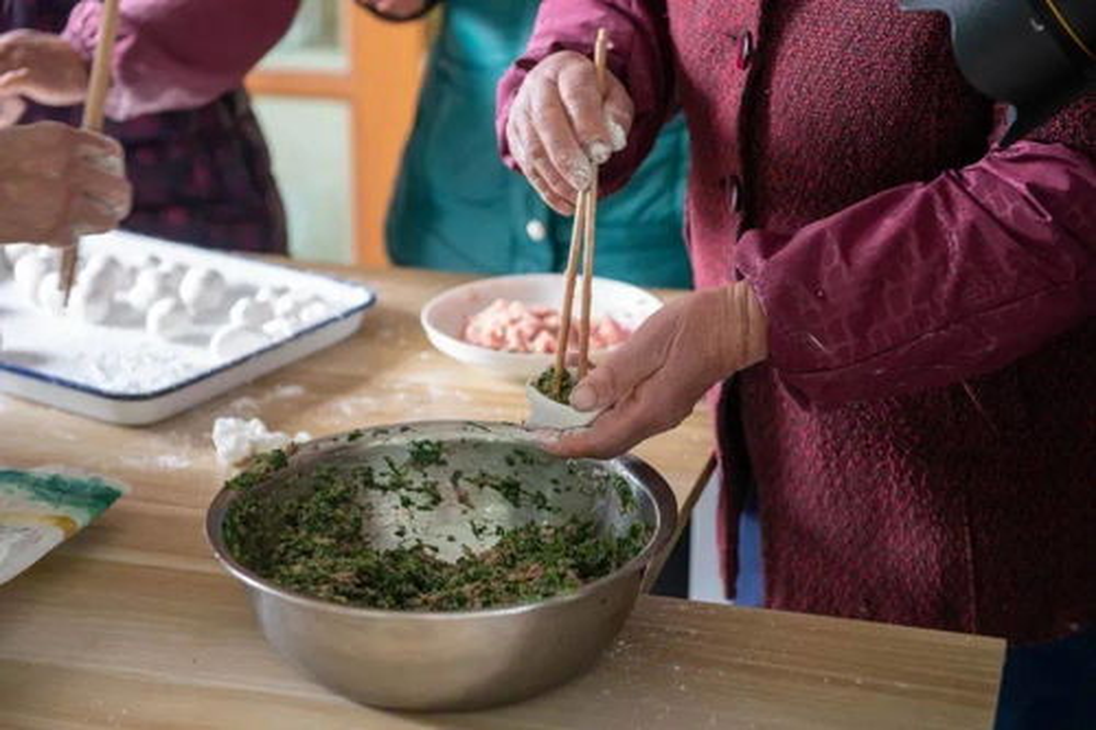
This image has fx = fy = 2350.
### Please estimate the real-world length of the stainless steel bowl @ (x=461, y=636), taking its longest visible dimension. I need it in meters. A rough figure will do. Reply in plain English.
I make the stainless steel bowl @ (x=461, y=636) about 0.2 metres.

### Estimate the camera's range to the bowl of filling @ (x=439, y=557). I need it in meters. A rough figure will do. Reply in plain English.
It's about 1.5 metres away.

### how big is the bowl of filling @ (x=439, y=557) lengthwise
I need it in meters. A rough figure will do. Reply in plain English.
That's around 0.3 metres.

